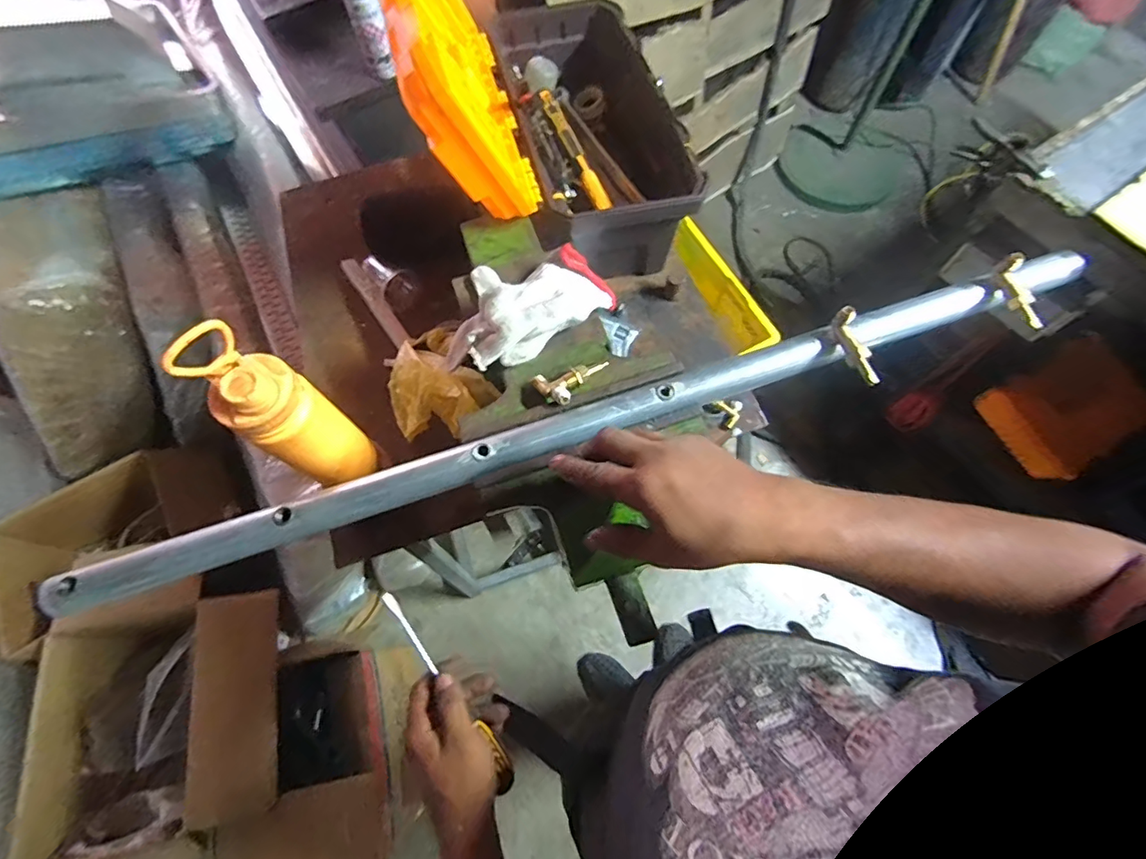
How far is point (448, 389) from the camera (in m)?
0.635
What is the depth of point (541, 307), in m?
0.509
